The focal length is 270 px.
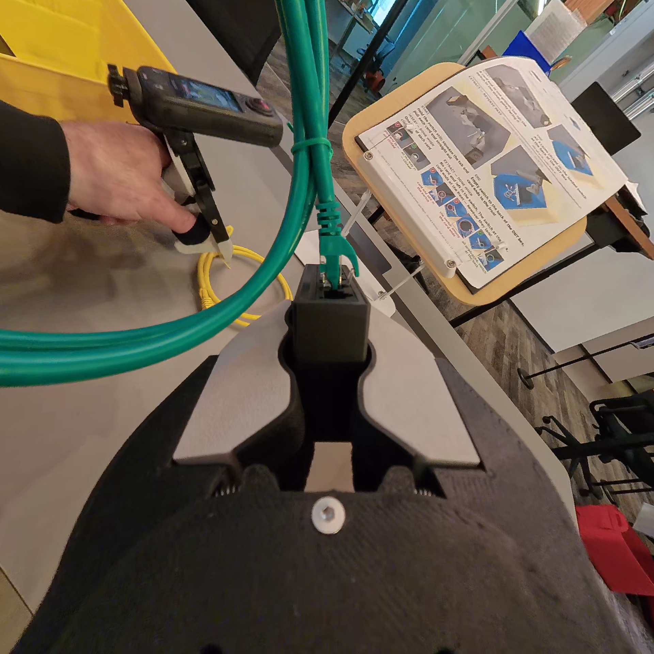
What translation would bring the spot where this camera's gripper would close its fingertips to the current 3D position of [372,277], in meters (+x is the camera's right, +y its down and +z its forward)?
(0.096, -0.095, 0.442)

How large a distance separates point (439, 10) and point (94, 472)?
21.555ft

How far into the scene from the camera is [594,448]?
196.6 centimetres

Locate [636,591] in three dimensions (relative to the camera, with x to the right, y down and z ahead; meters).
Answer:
(2.025, 1.727, 1.793)

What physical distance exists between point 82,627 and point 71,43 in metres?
0.596

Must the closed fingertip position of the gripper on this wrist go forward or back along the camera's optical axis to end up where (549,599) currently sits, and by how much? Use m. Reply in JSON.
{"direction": "back", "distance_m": 0.103}

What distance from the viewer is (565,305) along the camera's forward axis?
3821 mm

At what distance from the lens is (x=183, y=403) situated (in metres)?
0.074

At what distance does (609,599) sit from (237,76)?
3.487 m

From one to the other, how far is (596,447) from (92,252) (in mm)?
2900

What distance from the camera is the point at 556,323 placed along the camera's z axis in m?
3.973

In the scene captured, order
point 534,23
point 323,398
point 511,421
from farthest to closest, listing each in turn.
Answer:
point 534,23
point 511,421
point 323,398

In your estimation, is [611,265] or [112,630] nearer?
[112,630]

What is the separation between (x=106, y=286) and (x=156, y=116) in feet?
0.517

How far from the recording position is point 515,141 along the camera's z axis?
406mm

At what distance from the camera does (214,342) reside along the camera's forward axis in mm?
305

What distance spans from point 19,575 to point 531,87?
2.621 feet

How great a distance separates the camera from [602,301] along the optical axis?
360.6 cm

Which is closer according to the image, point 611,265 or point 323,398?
point 323,398

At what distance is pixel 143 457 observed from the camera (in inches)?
2.43

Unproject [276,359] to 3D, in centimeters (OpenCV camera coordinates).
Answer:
(-1.6, 1.1, 8.9)

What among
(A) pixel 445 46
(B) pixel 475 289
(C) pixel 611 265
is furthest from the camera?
(A) pixel 445 46

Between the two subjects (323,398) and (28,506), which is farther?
(28,506)

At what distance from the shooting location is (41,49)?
0.343 metres

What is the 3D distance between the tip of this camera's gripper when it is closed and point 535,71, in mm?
669

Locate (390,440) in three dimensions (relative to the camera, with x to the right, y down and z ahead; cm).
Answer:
(1.5, 2.8, 6.7)

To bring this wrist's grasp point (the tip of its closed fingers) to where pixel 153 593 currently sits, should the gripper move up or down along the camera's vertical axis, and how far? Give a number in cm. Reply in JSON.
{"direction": "down", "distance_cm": 4.9}
